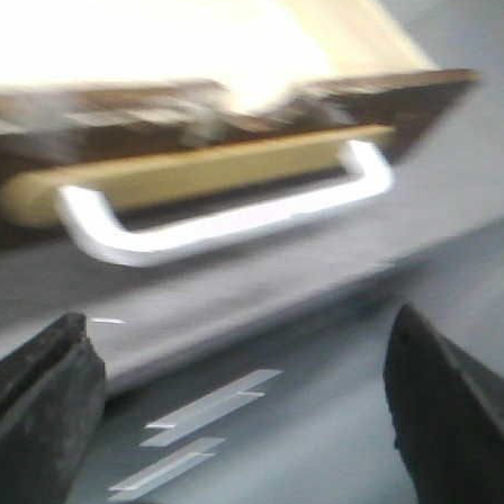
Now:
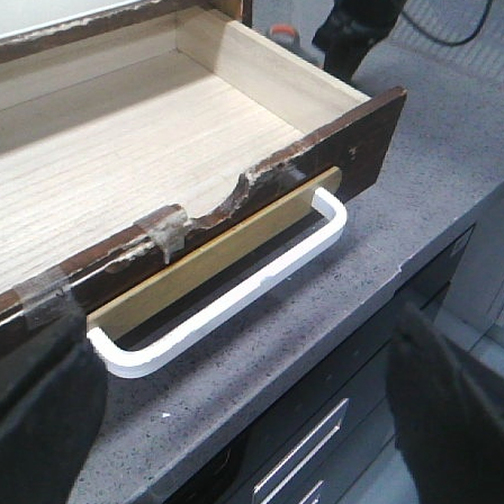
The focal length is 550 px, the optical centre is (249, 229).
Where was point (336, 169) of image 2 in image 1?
[390, 130]
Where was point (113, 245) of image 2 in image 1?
[149, 99]
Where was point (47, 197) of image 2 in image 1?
[57, 28]
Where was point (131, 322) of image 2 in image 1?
[124, 201]
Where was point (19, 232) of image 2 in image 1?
[13, 52]
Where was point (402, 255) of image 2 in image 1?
[385, 250]
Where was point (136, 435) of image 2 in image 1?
hidden
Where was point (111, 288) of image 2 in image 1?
[125, 150]
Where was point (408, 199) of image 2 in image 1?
[405, 199]
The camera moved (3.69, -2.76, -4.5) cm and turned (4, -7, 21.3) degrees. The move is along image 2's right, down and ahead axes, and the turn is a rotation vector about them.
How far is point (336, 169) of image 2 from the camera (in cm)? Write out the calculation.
In image 1: (390, 130)
Lens distortion: small
Corrected for the turn = (390, 130) rotated by (-4, 7, -21.3) degrees = (420, 108)
Shift in x = 420 - 336 = 84 px
Pixels from centre = 420 - 249 = 171 px
Depth = (focal length * move right - pixels from centre * move ahead) / shift = (550 * 3.69 - 171 * (-4.5)) / 84 = (2029.5 - (-769.5)) / 84 = 2799 / 84 = 33.3 cm
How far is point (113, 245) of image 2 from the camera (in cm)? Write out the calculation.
In image 1: (149, 99)
Lens distortion: small
Corrected for the turn = (149, 99) rotated by (-4, 7, -21.3) degrees = (185, 172)
Shift in y = 172 - 245 = -73 px
Pixels from centre = 172 - 229 = -57 px
Depth = (focal length * move down - pixels from centre * move ahead) / shift = (550 * (-2.76) - (-57) * (-4.5)) / (-73) = (-1518 - 256.5) / (-73) = -1774.5 / (-73) = 24.3 cm
